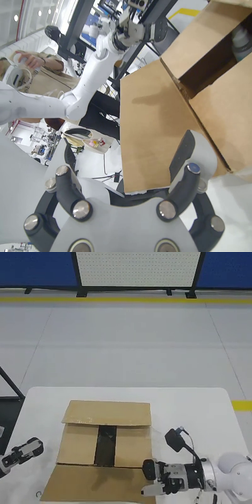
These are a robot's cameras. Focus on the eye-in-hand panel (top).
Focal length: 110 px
3D dist pixel (170, 65) to the bottle located at (242, 44): 13.1 centimeters
lens-to-bottle located at (242, 44) distance: 17.8 centimeters
distance from camera to the cardboard box located at (243, 100): 11.6 centimeters
estimated depth of pixel (190, 126): 15.7 centimeters
